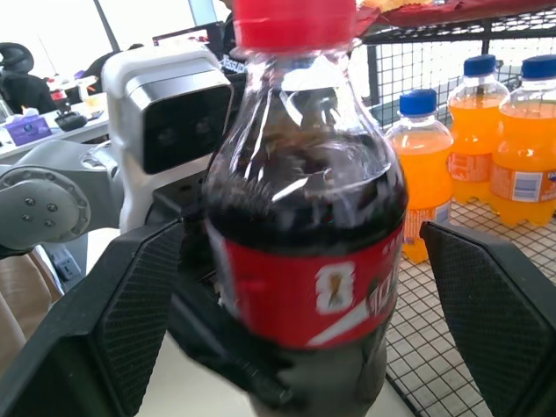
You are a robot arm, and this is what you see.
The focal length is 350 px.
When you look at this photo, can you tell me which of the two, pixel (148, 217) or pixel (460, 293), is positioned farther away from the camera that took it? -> Pixel (148, 217)
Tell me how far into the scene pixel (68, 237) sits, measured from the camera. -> 224 mm
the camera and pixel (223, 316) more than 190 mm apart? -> No
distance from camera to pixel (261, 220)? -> 89 mm
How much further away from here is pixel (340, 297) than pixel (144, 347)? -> 26 mm
